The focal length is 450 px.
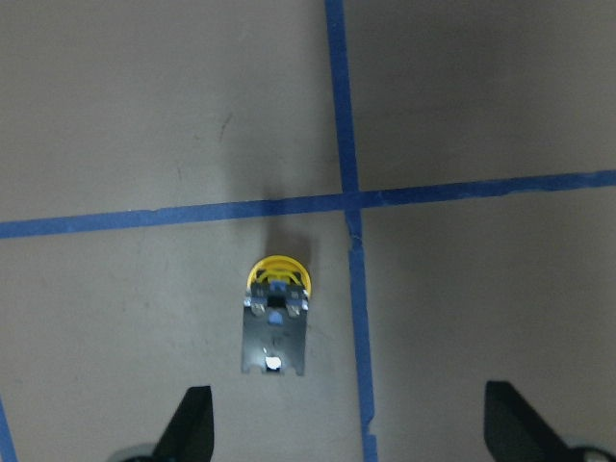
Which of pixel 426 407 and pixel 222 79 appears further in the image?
pixel 426 407

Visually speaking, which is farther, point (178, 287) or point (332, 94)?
point (178, 287)

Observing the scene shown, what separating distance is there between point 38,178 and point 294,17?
0.175m

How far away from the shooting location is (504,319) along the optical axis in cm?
28.8

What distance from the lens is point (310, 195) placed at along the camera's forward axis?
0.268 meters

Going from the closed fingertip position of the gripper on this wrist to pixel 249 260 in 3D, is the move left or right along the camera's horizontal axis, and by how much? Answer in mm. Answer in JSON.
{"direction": "left", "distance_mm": 50}

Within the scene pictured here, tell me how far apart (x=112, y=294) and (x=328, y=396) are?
0.154 metres

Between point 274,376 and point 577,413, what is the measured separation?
0.685 ft

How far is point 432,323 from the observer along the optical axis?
287 millimetres

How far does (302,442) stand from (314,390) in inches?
1.55

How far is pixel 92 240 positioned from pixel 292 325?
14.0cm

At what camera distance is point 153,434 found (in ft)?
0.977

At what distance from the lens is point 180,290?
0.278 meters

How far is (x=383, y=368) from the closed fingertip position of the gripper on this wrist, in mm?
141

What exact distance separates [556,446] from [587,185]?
0.211 m

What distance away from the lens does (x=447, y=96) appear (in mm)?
259

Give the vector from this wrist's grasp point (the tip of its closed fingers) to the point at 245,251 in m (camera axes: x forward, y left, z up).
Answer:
(0.114, 0.052, 0.046)

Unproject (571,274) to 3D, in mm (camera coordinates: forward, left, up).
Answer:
(284, -166, -27)

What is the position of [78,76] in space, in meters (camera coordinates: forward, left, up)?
(0.250, 0.131, 0.088)

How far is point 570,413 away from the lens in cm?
30.5

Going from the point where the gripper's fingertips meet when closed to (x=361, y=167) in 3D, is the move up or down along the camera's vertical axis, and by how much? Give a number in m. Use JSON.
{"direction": "up", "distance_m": 0.096}

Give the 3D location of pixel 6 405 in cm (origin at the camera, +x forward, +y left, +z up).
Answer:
(29.0, 19.9, -11.3)

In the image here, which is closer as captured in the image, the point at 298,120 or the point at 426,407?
the point at 298,120

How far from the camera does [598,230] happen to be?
27.8 centimetres

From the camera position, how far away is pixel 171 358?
28.7 cm
